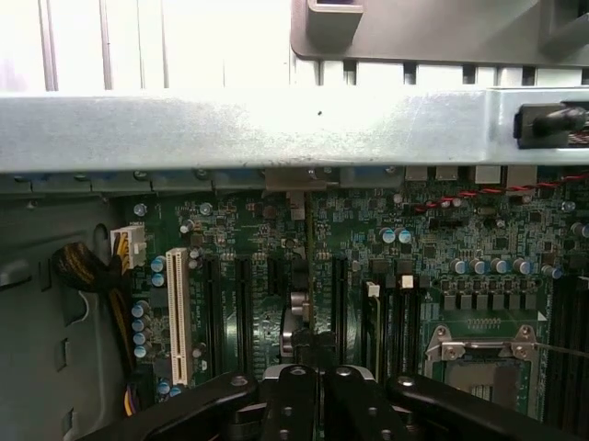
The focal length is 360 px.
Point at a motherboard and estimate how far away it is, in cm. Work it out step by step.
Position in the image: (430, 277)
Edges: (132, 276), (557, 296)
Apparent span = √((557 − 132)² + (296 − 276)²) = 425 px
Actual span ≈ 27.6 cm
Depth = focal length × actual span / apparent span = 360 × 27.6 / 425 = 23.4 cm
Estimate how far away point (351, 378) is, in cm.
10.1
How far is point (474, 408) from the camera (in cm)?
8.7
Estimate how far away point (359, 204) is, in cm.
22.8
